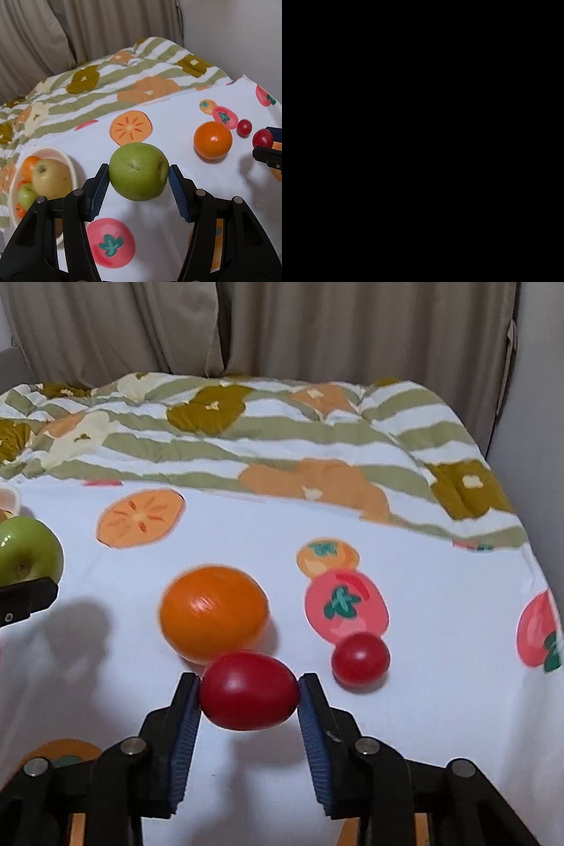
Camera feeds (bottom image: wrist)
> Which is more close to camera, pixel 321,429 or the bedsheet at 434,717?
bedsheet at 434,717
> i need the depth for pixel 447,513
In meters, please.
0.582
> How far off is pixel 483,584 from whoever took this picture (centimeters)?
23.7
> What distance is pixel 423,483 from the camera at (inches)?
24.1
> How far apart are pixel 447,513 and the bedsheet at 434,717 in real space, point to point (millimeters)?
513
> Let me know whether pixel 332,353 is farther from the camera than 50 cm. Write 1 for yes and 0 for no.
1
